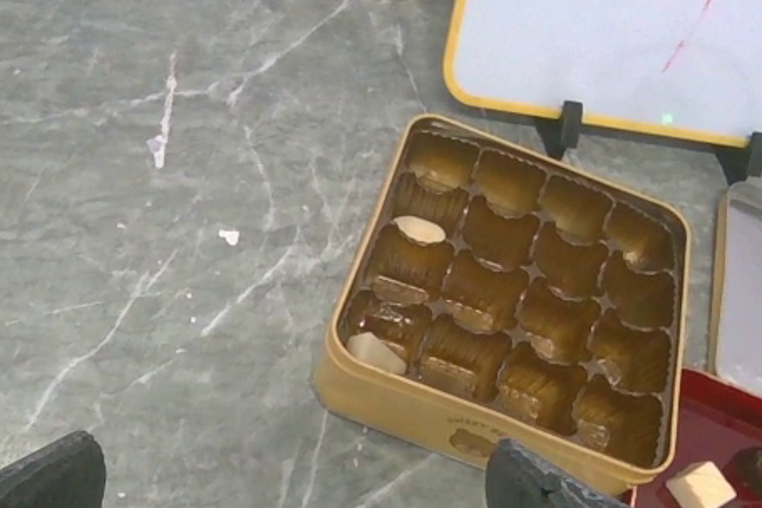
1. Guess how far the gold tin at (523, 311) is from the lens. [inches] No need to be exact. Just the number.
16
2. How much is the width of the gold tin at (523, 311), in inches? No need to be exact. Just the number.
7
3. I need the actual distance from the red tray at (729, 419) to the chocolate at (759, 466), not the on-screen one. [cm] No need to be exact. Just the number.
4
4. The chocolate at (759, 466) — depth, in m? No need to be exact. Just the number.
0.41
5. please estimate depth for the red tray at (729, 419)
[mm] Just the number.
439
